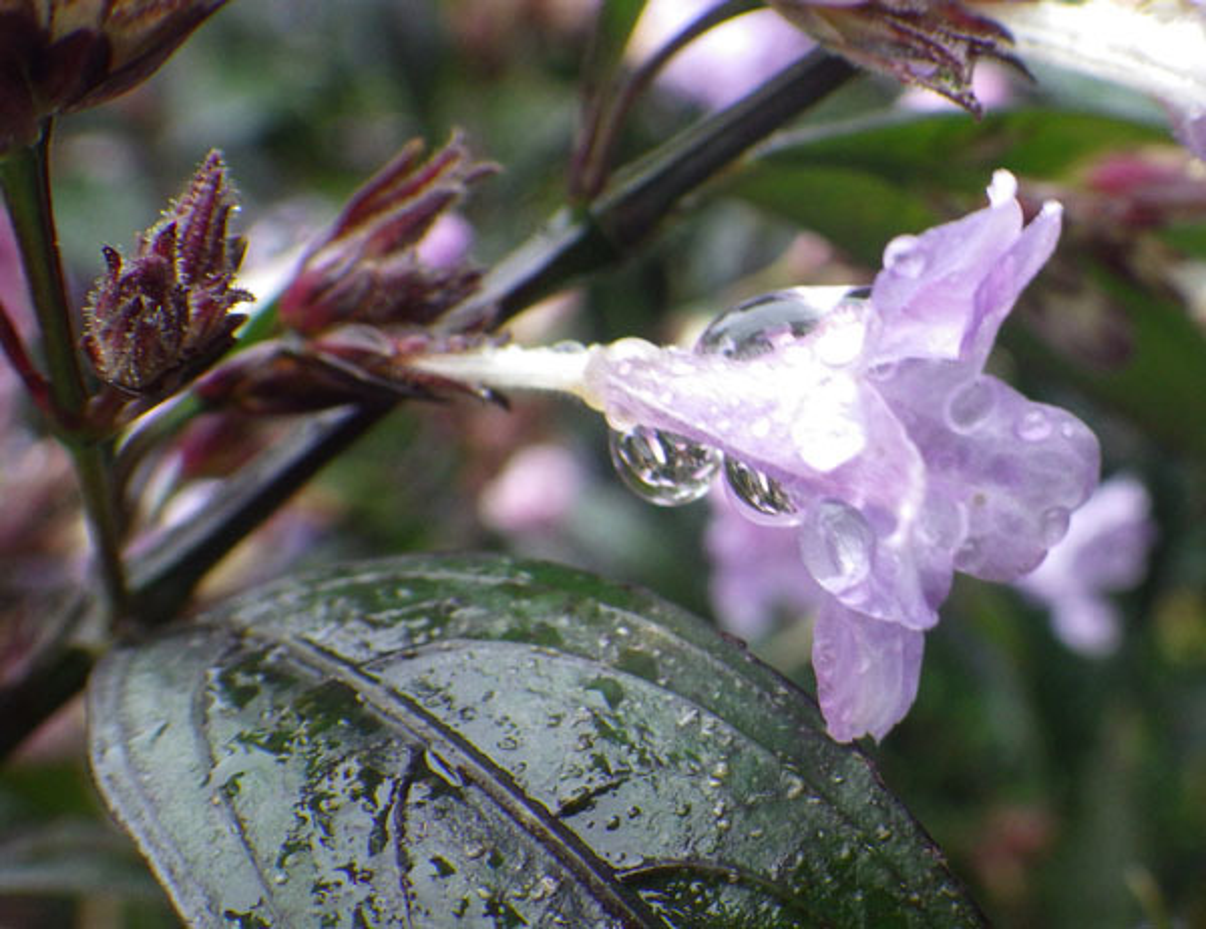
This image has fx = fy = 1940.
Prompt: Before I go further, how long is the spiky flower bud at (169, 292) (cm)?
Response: I'd guess 1.1 cm.

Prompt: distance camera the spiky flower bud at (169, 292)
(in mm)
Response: Approximately 89 mm.

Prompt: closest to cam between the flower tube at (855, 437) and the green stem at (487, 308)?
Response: That's the flower tube.

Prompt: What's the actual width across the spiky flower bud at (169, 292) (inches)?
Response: Roughly 0.3 in.

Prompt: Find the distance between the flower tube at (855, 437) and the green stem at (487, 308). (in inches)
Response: Close to 1.1 in.

